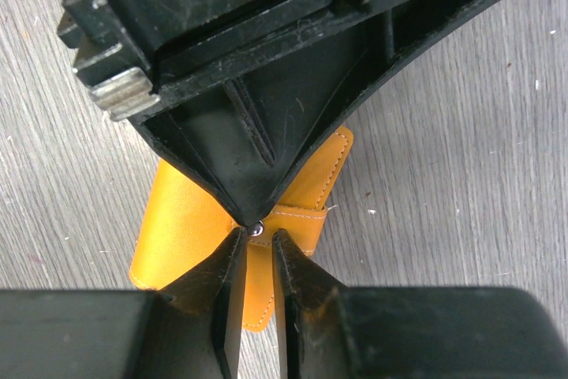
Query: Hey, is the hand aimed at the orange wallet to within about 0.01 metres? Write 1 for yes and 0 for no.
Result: 0
